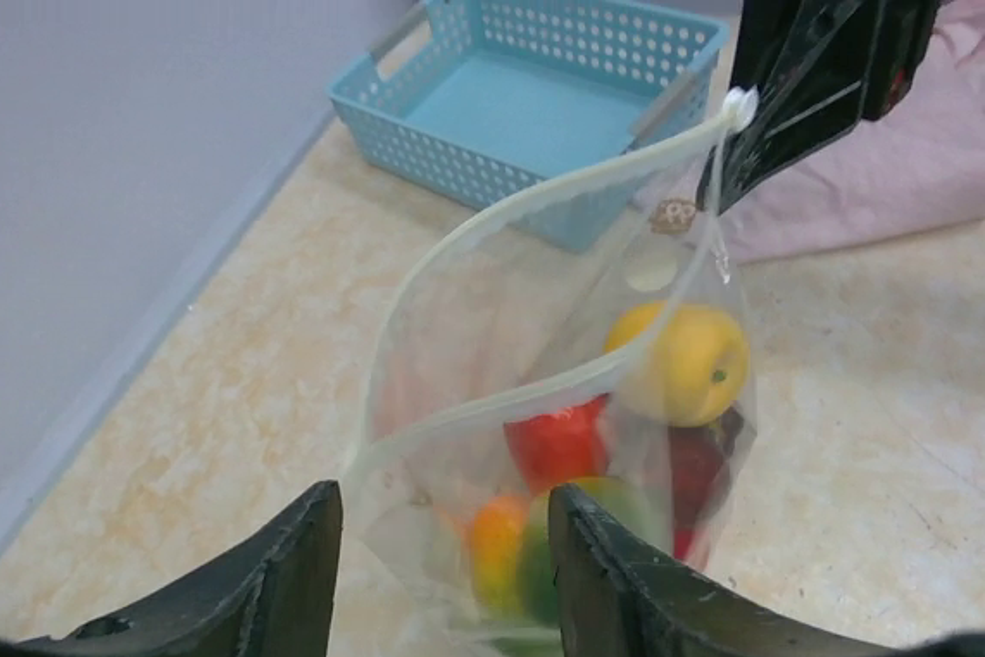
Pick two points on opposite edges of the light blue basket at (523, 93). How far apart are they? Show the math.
Physical span ≈ 32.3 cm
Edges: (333, 104), (704, 104)
Span in the image = 704 − 333 = 371 px
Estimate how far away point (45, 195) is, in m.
0.53
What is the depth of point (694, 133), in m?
0.27
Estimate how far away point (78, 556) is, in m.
0.52
